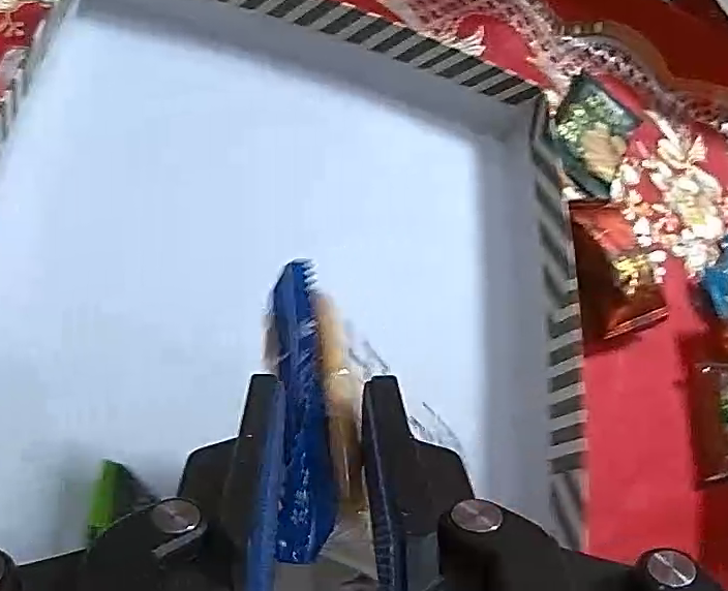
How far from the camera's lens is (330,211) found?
0.257 meters

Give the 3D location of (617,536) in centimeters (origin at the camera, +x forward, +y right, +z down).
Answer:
(26.3, 11.7, 11.2)

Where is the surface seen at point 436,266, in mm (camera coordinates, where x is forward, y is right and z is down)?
(271, 31, -12)

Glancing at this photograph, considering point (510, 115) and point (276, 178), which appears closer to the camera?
point (276, 178)

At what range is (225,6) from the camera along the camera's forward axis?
251mm

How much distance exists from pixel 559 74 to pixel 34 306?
0.333 m

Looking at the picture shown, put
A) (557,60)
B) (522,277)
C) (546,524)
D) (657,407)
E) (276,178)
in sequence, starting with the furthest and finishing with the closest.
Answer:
(557,60)
(657,407)
(522,277)
(276,178)
(546,524)

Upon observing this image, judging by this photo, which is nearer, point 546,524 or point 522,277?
point 546,524

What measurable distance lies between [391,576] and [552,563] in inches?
0.83

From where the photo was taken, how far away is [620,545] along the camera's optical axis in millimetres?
262

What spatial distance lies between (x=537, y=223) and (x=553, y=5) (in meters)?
0.198

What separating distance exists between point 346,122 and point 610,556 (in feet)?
0.758

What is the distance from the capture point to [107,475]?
17.3 cm

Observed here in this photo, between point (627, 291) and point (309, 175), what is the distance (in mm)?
157

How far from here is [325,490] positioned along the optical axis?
0.116m

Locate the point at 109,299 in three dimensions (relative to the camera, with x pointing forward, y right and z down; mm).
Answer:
(205, -86, 2)

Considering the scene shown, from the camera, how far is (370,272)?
0.837 ft

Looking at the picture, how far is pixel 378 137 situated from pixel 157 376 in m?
0.148

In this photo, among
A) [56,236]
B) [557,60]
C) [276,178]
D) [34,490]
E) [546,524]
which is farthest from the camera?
[557,60]

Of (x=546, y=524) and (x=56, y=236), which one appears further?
(x=546, y=524)

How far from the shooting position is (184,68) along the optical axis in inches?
9.95

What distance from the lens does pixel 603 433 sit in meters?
0.281

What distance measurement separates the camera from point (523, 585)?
0.070 m
